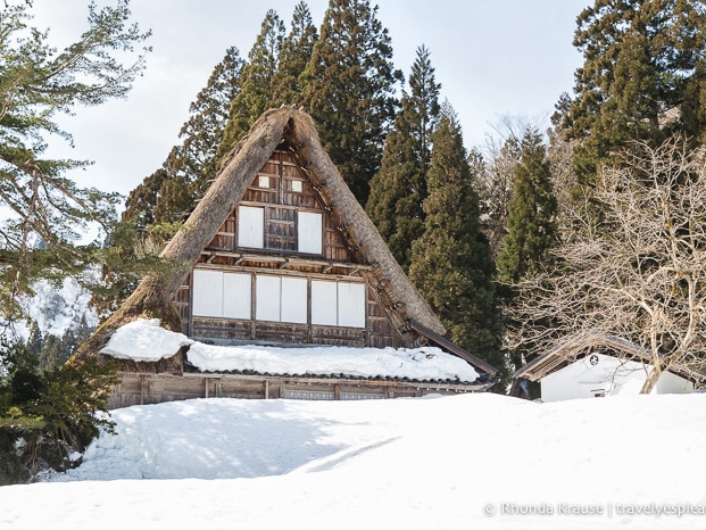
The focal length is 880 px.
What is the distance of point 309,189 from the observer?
2025 cm

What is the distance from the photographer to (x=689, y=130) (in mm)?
23917

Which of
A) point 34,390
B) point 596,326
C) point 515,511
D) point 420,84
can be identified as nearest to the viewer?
point 515,511

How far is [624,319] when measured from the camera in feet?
50.9

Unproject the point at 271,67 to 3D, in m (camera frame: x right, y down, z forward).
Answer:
(-3.05, -7.36, 32.70)

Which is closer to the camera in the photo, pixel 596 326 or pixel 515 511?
pixel 515 511

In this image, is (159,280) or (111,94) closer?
(111,94)

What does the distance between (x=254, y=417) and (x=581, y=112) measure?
16.5 meters

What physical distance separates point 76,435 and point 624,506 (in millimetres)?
8461

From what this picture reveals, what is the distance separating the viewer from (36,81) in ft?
38.1

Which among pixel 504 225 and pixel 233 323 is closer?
pixel 233 323

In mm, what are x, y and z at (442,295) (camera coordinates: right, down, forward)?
(2498, 838, 24310)

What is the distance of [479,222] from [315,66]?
8.62 metres

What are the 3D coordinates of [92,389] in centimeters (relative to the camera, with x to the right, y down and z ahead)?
(-378, 181, 1276)

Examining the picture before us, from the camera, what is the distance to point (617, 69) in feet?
81.0

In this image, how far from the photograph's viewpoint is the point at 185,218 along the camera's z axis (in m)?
19.7

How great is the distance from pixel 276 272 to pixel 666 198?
8459mm

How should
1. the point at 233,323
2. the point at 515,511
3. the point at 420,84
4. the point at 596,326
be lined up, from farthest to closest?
the point at 420,84 → the point at 233,323 → the point at 596,326 → the point at 515,511

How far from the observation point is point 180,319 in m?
17.9

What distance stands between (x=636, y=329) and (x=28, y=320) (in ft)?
35.3

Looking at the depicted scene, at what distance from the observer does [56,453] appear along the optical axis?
1244 cm

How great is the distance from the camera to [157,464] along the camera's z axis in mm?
12855

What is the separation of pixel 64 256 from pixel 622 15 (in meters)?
20.4
